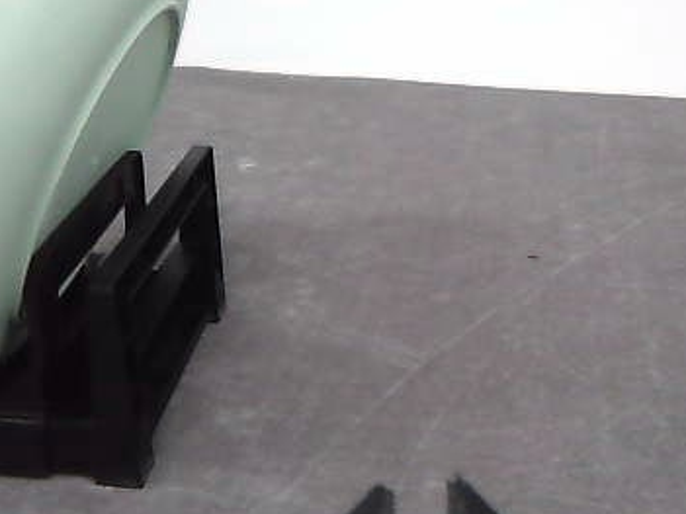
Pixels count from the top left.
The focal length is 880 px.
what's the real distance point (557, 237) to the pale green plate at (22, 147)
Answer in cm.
31.0 cm
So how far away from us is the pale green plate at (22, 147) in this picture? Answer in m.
0.234 m
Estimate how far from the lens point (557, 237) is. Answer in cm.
47.2 cm
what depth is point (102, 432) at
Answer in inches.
11.7 in
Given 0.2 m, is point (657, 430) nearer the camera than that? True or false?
false
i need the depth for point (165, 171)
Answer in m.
0.542 m
